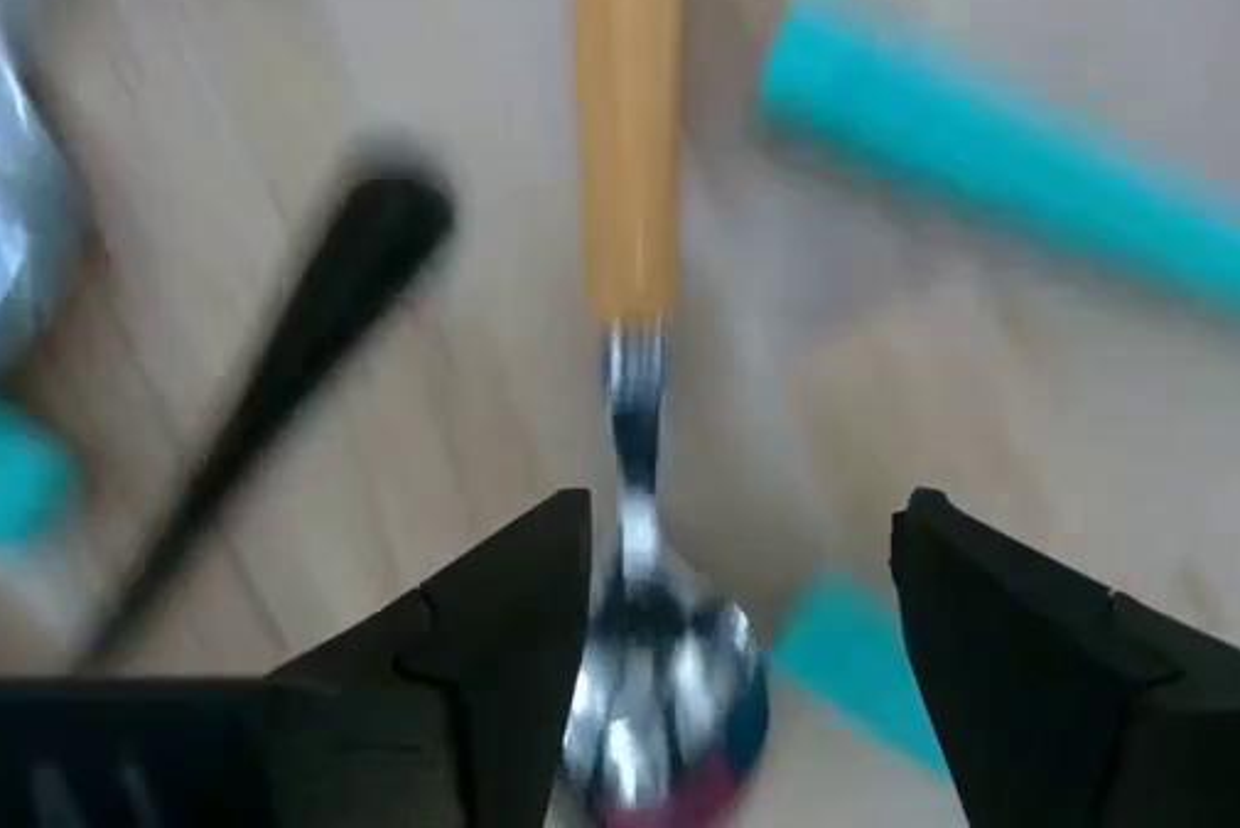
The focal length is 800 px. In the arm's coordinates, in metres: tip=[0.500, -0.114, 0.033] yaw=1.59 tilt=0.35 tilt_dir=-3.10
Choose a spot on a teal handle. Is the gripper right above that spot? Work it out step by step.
Teal handle: pixel (865, 89)
Going straight down, the gripper lands at: (729, 497)
Gap right in the picture ≈ 0.019 m
Gap up in the picture ≈ 0.063 m
Picture right, in the arm's axes = (cos(yaw), sin(yaw)) = (cos(1.59), sin(1.59)) = (-0.019, 1.000)
Picture up, in the arm's axes = (-sin(yaw), cos(yaw)) = (-1.000, -0.019)
Move = gap right × picture right + gap up × picture up = 0.019 × (-0.019, 1.000) + 0.063 × (-1.000, -0.019) = (-0.063, 0.018) m
Goal = tip + move = (0.500, -0.114) + (-0.063, 0.018) = (0.437, -0.096) m
Distance to move = √((-0.063)² + 0.018²) = 0.066 m
Lined up (within 0.02 m)? 0.066 ≥ 0.02, so no
